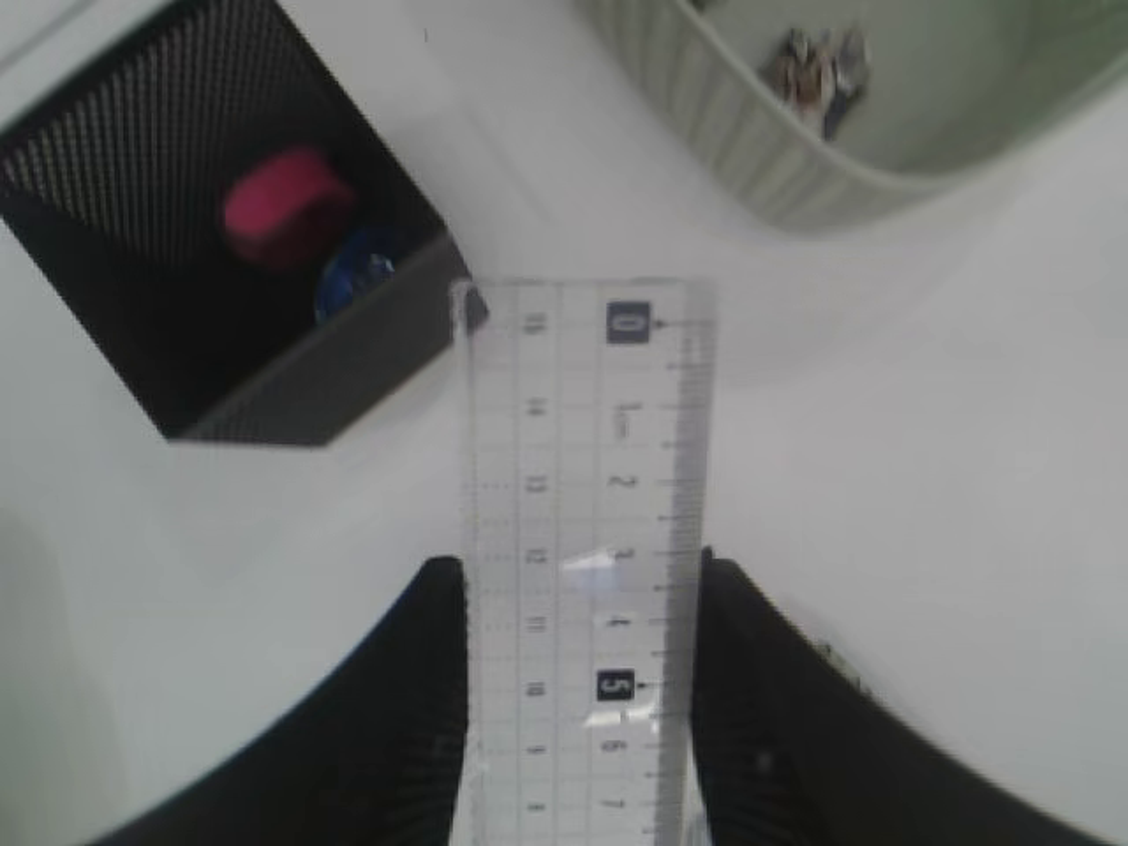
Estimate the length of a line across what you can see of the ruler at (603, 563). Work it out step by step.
Physical size: about 3.1 cm
Opposite edges: (467, 563), (698, 563)
Apparent size = 698 - 467 = 231 px
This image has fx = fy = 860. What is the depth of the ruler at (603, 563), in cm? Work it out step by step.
Distance from the camera = focal length * physical size / apparent size = 860 * 3.1 / 231 = 11.5 cm
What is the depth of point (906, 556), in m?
0.28
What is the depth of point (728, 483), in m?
0.28
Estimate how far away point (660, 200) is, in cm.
28.8
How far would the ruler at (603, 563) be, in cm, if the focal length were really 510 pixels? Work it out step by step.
Distance from the camera = focal length * physical size / apparent size = 510 * 3.1 / 231 = 6.8 cm
